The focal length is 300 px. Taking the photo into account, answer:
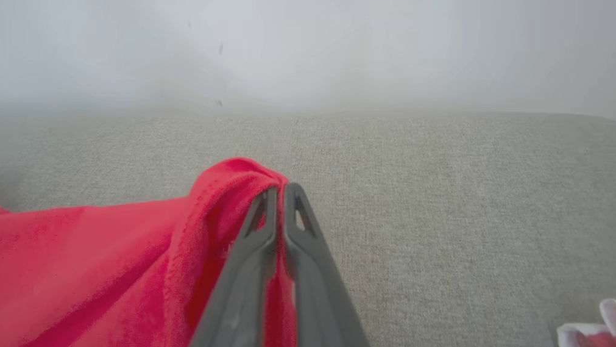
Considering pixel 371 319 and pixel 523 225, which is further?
pixel 523 225

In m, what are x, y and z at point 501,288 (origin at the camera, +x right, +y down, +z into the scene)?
(0.101, 0.060, 0.162)

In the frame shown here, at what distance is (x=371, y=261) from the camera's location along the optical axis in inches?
6.49

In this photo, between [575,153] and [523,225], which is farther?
[575,153]

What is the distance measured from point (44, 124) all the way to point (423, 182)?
26.9 centimetres

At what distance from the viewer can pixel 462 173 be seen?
207mm

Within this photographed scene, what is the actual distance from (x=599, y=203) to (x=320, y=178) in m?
0.18

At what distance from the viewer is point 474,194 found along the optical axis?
19.8 cm

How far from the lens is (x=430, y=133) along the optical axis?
0.23 m

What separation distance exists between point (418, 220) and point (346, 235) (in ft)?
0.15

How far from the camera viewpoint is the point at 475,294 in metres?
0.16

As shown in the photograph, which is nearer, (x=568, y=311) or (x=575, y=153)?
(x=568, y=311)

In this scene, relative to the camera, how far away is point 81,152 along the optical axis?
0.19 metres

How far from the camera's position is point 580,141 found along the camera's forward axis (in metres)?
0.24

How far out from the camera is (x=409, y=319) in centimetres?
15.0

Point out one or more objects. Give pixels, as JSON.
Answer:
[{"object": "red hem", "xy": [230, 185]}]

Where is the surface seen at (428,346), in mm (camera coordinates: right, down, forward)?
(56, 80, 145)

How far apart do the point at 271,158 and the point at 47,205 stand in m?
0.14
